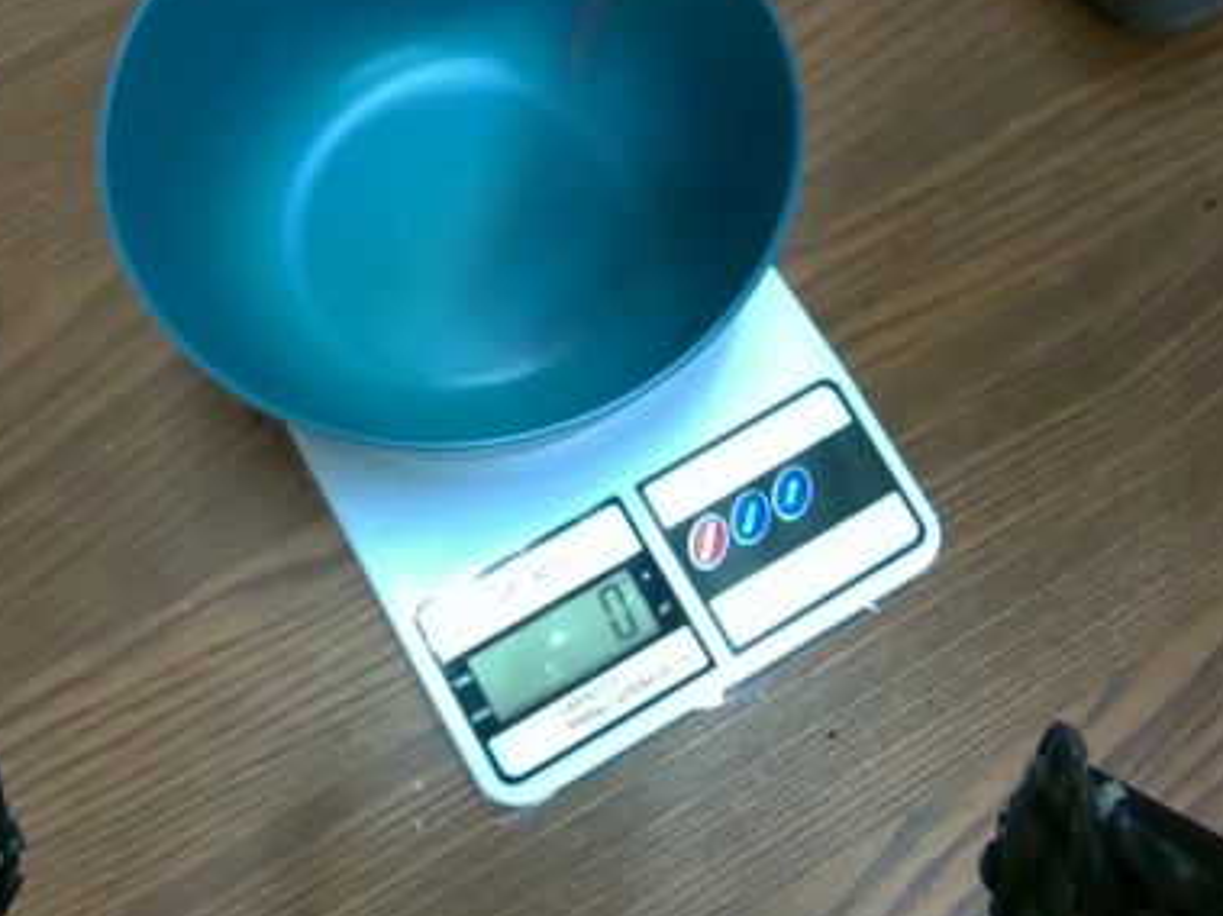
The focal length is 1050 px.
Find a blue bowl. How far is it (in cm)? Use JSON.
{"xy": [459, 130], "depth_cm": 31.6}
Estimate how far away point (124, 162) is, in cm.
25.2
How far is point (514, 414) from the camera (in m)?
0.28
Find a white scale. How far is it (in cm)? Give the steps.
Pixel: (617, 562)
Opposite edges: (394, 629), (857, 387)
Apparent size = √((857 - 394)² + (629 - 387)²) = 522 px
Physical size ≈ 15.3 cm
Distance from the camera = focal length · physical size / apparent size = 1050 · 15.3 / 522 = 30.8 cm
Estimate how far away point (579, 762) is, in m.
0.29
